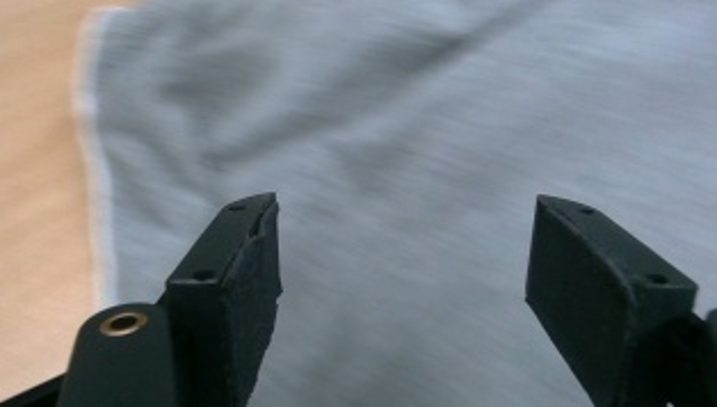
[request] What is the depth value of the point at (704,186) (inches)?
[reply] Roughly 6.7 in from the viewpoint.
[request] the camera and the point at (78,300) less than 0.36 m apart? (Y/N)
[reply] Y
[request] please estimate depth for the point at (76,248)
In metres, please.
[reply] Roughly 0.164 m.
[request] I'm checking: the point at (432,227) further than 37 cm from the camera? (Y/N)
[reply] N
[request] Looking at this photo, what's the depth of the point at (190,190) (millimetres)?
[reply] About 176 mm from the camera.
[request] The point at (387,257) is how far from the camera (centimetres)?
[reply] About 16.1 cm.
